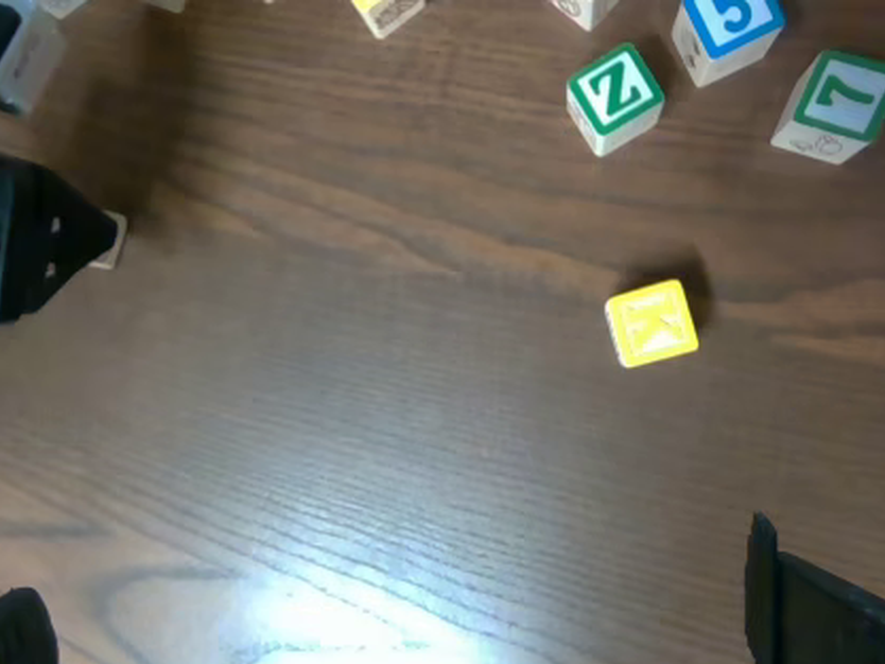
> If the block @ (847, 85) is dragged toward the yellow cube @ (650, 310), which side of the block @ (847, 85) trails, left or right?
(1) left
(2) right
2
> With a barrier placed midway between the yellow cube @ (650, 310) and the block @ (847, 85), which side of it in the image, left or right, would the arm reach to grab the yellow cube @ (650, 310)?
(1) right
(2) left
2
> Sorting the yellow cube @ (650, 310) and the block @ (847, 85) by pixel row counted from the top, smallest first, which ends up first in the list: the block @ (847, 85) or the yellow cube @ (650, 310)?
(1) the yellow cube
(2) the block
2
